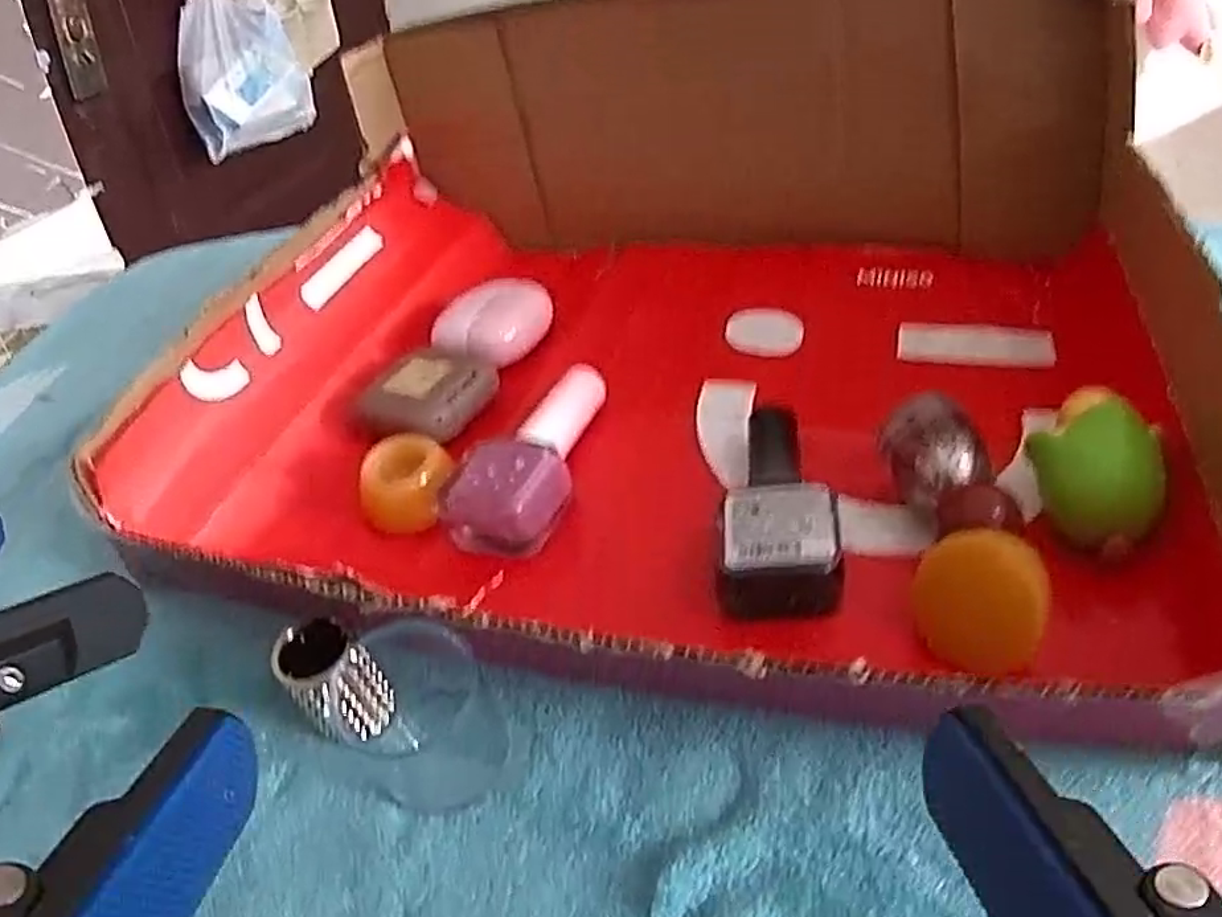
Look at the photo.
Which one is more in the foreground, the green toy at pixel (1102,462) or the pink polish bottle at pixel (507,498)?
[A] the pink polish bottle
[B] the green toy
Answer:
B
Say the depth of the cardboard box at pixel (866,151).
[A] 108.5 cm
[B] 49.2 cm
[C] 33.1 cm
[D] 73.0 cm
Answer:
C
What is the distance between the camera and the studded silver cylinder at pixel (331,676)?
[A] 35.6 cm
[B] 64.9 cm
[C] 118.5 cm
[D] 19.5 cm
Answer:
D
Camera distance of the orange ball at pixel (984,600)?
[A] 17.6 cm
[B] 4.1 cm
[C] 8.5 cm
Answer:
A
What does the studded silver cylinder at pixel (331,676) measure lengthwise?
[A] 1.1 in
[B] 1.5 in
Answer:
B
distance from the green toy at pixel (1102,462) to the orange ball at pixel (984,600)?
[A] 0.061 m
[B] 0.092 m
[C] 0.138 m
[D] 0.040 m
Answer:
A
